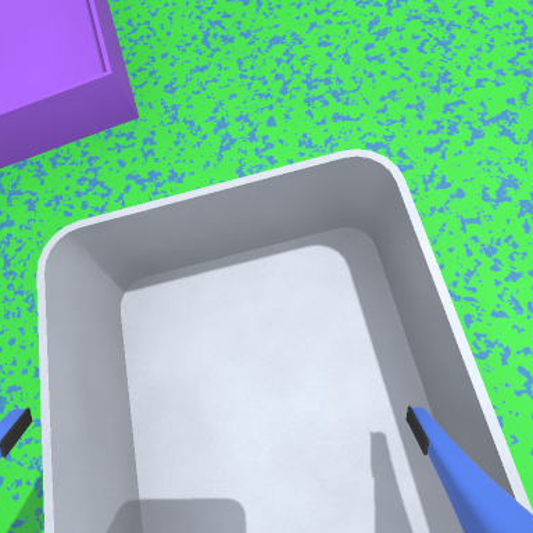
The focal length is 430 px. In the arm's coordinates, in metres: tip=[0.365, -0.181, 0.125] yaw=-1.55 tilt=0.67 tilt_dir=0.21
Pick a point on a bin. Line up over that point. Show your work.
Bin: pixel (257, 361)
Spot straight below the gripper: (245, 413)
Error right in the image ≈ 0.004 m
Error up in the image ≈ 0.019 m
Image right, in the arm's axes = (cos(yaw), sin(yaw)) = (cos(-1.55), sin(-1.55)) = (0.021, -1.000)
Image up, in the arm's axes = (-sin(yaw), cos(yaw)) = (1.000, 0.021)
Move = error right × image right + error up × image up = 0.004 × (0.021, -1.000) + 0.019 × (1.000, 0.021) = (0.019, -0.004) m
Goal = tip + move = (0.365, -0.181) + (0.019, -0.004) = (0.384, -0.185) m
Distance to move = √(0.019² + (-0.004)²) = 0.019 m
Lined up to begin with (within 0.02 m)? 0.019 < 0.02, so yes
